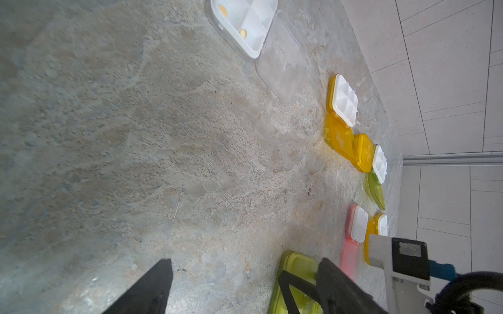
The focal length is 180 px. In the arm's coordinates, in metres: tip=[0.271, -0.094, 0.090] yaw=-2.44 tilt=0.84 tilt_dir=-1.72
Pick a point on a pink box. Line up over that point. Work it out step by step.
Pink box: at (359, 226)
Going straight down, the gripper lands at: (189, 230)
Gap right in the picture: about 0.345 m
Gap up in the picture: about -0.055 m (measured parallel to the ground, though from here the point appears above the landing spot)
Picture right, in the arm's axes = (cos(yaw), sin(yaw)) = (cos(-2.44), sin(-2.44)) = (-0.764, -0.645)
Picture up, in the arm's axes = (-sin(yaw), cos(yaw)) = (0.645, -0.764)
Move = gap right * picture right + gap up * picture up = 0.345 * (-0.764, -0.645) + (-0.055) * (0.645, -0.764) = (-0.299, -0.181) m
Target = tip + move = (0.271, -0.094) + (-0.299, -0.181) = (-0.028, -0.275) m
Length of the move = sqrt((-0.299)^2 + (-0.181)^2) = 0.350 m
Lined up before moving (within 0.02 m)? 0.350 >= 0.02, so no
